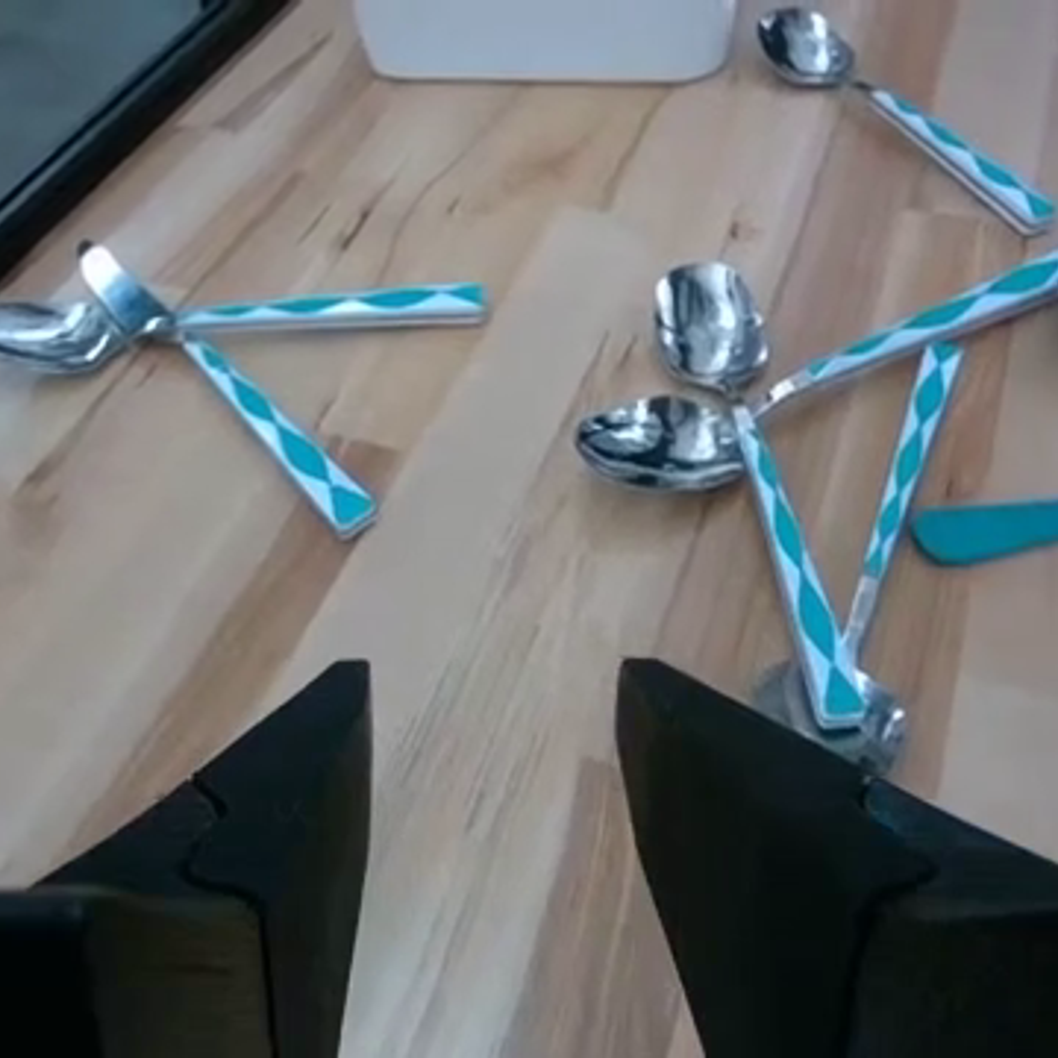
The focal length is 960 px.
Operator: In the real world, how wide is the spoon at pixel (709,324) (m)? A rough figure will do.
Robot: 0.04 m
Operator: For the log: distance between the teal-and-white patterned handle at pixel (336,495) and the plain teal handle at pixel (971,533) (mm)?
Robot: 190 mm
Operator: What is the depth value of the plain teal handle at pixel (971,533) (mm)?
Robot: 275 mm
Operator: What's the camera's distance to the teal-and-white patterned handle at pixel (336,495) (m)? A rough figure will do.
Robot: 0.31 m
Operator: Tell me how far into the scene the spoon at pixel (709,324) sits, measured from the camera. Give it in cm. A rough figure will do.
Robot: 32 cm
